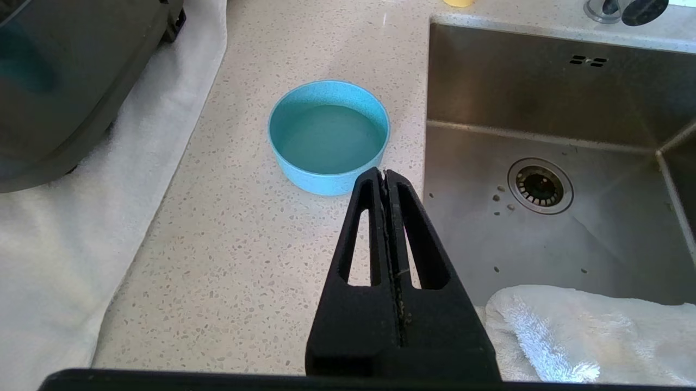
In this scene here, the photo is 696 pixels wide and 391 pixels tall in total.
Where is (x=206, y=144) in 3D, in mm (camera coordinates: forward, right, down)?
(373, -153, -55)

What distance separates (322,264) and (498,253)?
11.27 inches

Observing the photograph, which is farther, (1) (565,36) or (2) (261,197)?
(1) (565,36)

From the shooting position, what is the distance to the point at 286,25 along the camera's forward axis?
0.471m

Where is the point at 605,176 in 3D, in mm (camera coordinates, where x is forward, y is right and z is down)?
(556, 404, -32)

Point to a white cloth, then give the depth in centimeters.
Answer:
[55,244], 31.2 centimeters

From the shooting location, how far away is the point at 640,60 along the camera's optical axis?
0.468 metres

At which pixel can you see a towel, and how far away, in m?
(588, 331), 0.249 m

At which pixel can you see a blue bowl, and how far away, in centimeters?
(328,136), 36.7 centimeters

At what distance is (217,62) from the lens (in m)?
0.429

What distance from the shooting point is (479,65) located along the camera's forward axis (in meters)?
0.501

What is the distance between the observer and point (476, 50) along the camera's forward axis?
48.3 centimetres

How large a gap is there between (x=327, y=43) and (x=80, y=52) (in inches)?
10.54

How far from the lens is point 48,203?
1.077 feet

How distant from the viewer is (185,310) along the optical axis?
293mm

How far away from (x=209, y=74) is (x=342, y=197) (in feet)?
0.748

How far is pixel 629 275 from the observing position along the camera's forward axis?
1.573ft

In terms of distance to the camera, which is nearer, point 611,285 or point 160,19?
point 160,19

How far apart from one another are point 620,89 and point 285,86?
473 mm

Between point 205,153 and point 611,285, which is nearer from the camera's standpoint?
point 205,153
